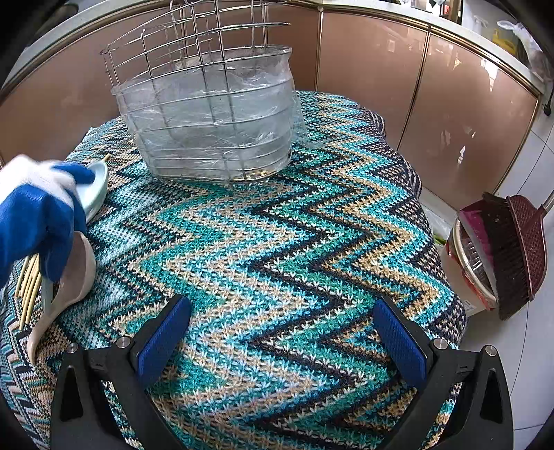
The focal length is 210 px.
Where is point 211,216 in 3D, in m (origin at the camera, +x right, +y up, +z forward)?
(-0.049, 0.014, 0.142)

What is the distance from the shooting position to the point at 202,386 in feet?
0.26

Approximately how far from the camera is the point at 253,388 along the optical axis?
3.20 inches

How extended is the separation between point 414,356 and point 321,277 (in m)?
0.07

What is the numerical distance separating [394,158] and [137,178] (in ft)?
0.85

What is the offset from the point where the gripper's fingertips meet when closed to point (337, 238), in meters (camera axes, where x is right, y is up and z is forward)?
(0.034, 0.035, 0.002)

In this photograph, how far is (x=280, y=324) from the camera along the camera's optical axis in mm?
101

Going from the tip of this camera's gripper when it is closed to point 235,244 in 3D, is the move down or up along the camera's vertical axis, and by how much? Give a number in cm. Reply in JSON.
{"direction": "up", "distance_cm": 3.1}

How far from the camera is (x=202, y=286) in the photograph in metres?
0.11

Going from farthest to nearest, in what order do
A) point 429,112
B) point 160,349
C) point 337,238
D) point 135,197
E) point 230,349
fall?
point 429,112, point 135,197, point 337,238, point 230,349, point 160,349

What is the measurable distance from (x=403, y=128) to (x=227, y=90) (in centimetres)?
83.0

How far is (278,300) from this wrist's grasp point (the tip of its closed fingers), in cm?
2.0

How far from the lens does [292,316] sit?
104 mm

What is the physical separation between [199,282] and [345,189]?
0.12 meters

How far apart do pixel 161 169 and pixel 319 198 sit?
13.7 cm

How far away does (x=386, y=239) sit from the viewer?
0.13 m

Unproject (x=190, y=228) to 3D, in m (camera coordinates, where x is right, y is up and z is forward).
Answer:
(-0.062, 0.005, 0.137)

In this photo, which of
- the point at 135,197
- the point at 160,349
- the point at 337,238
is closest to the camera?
the point at 160,349

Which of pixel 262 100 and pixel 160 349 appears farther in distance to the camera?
pixel 262 100

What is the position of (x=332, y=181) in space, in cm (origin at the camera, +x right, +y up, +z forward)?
(4.0, 4.3, 16.2)

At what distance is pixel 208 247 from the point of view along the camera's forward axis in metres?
0.13

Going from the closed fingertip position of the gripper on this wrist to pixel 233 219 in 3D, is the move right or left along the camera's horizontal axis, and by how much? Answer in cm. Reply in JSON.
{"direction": "left", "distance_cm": 3.3}

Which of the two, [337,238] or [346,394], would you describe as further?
[337,238]

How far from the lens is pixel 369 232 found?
13.4cm

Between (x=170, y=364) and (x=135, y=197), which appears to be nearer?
(x=170, y=364)

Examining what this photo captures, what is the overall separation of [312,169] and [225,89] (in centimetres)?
9.7

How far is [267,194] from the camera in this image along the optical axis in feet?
0.51
